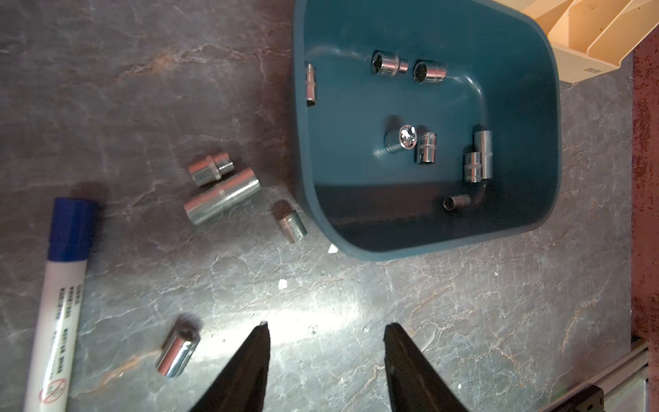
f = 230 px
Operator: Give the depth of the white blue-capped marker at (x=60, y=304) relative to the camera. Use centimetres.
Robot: roughly 12.0 cm
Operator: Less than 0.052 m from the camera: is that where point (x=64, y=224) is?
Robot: nope
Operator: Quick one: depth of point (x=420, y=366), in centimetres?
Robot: roughly 7.0 cm
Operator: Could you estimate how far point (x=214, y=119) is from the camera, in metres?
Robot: roughly 0.161 m
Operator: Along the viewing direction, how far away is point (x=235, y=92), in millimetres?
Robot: roughly 166 mm
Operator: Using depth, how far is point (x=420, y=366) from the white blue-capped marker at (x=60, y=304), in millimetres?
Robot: roughly 175 mm
